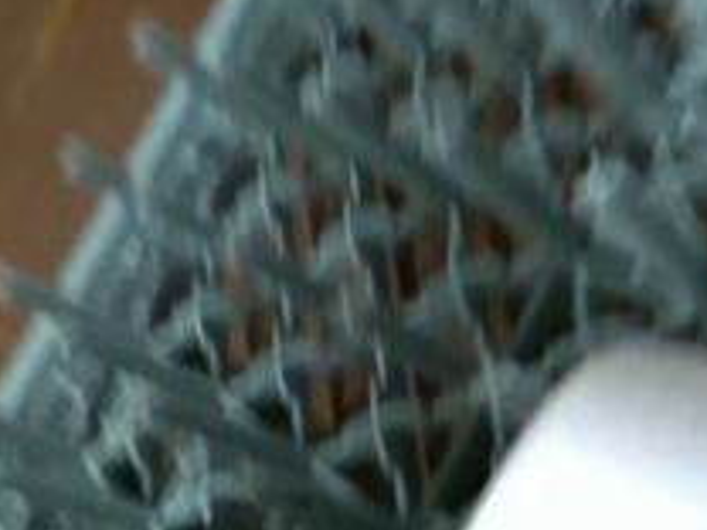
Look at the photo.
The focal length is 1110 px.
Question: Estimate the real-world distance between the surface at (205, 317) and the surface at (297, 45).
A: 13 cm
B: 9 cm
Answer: A

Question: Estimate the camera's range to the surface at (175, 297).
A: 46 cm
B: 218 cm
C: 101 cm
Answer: A

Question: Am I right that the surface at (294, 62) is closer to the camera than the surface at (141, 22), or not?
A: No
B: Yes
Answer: B

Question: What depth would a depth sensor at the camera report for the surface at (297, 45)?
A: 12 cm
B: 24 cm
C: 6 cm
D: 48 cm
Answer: D

